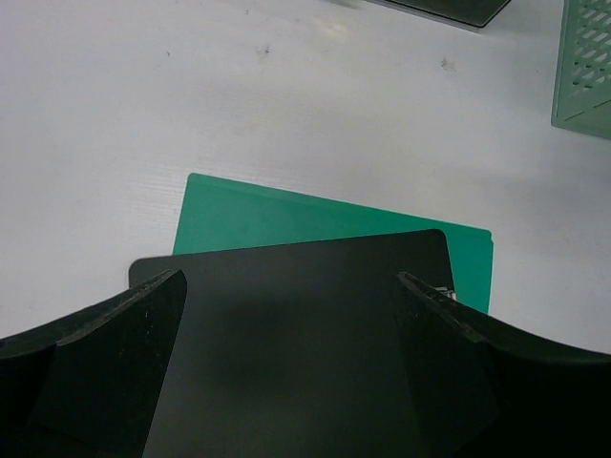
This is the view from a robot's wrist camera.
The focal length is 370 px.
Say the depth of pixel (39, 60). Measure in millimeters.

342

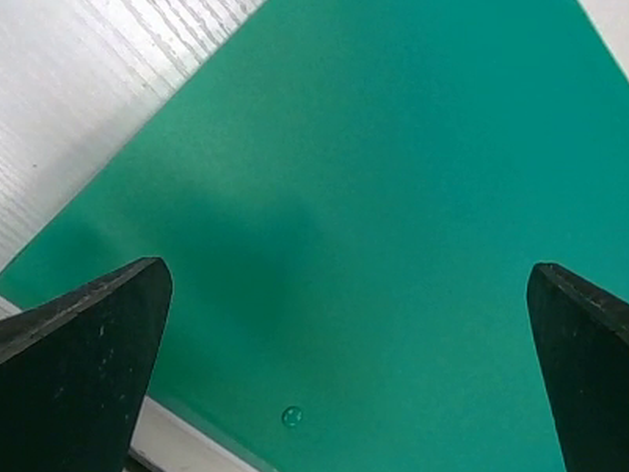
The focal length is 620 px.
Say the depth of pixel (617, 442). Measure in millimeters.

95

